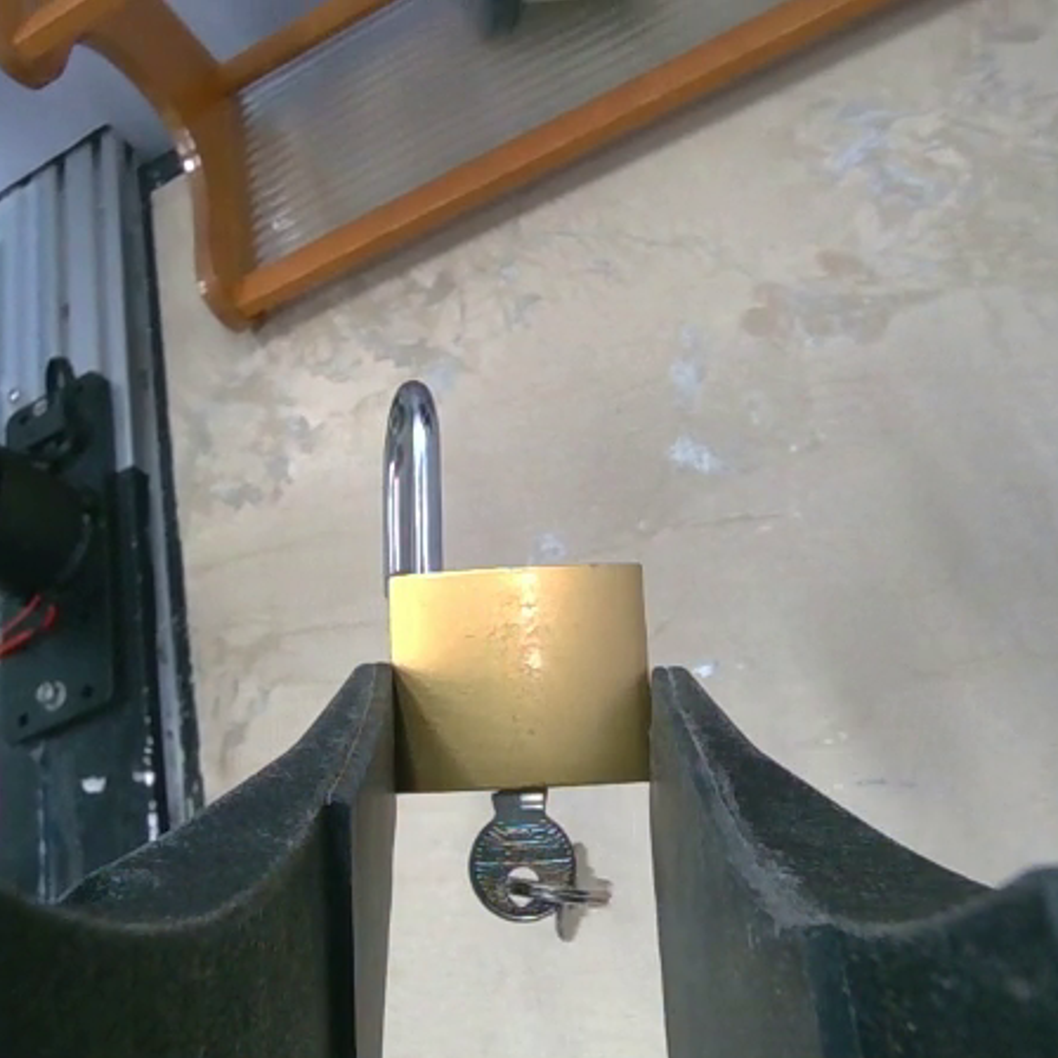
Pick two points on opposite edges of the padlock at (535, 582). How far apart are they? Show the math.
Real span ~ 3.7 cm
Edges: (387, 590), (642, 577)
Apparent span = sqrt((642 - 387)**2 + (590 - 577)**2) = 255 px
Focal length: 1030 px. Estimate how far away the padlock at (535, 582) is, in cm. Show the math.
Distance from the camera = focal length * real span / apparent span = 1030 * 3.7 / 255 = 14.9 cm
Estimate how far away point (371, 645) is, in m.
0.437
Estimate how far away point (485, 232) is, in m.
0.492
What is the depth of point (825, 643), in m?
0.358
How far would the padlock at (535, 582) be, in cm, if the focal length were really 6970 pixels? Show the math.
Distance from the camera = focal length * real span / apparent span = 6970 * 3.7 / 255 = 101.1 cm
